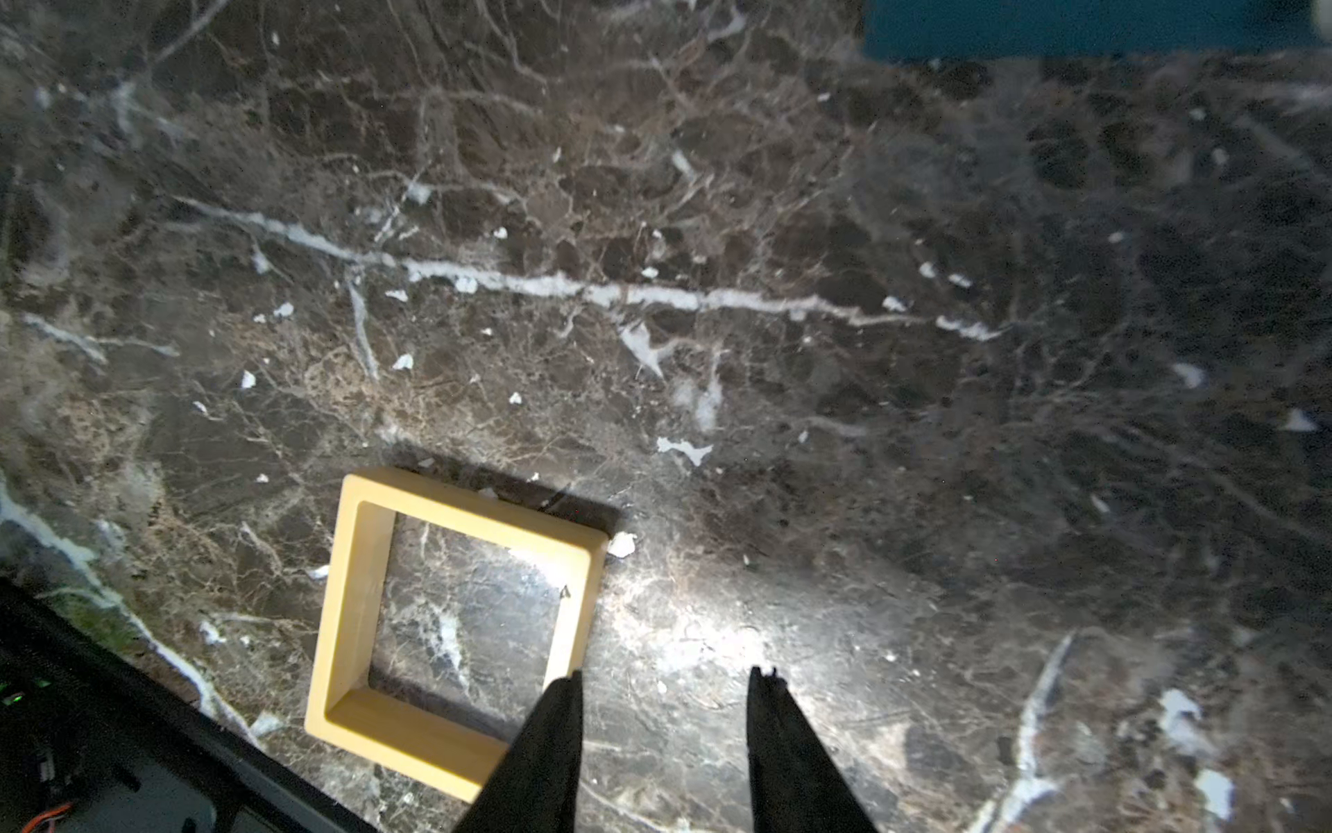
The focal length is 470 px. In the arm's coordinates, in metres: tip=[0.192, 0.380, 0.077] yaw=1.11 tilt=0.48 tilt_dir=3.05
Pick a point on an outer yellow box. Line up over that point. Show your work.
Outer yellow box: pixel (441, 753)
Spot straight below the gripper: (696, 588)
Offset right in the image ≈ -0.087 m
Offset up in the image ≈ -0.056 m
Image right, in the arm's axes = (cos(yaw), sin(yaw)) = (cos(1.11), sin(1.11)) = (0.445, 0.896)
Image up, in the arm's axes = (-sin(yaw), cos(yaw)) = (-0.896, 0.445)
Move = offset right × image right + offset up × image up = -0.087 × (0.445, 0.896) + (-0.056) × (-0.896, 0.445) = (0.011, -0.103) m
Target = tip + move = (0.192, 0.380) + (0.011, -0.103) = (0.203, 0.277) m
Distance to move = √(0.011² + (-0.103)²) = 0.104 m
Lined up before moving (within 0.02 m)? 0.104 ≥ 0.02, so no
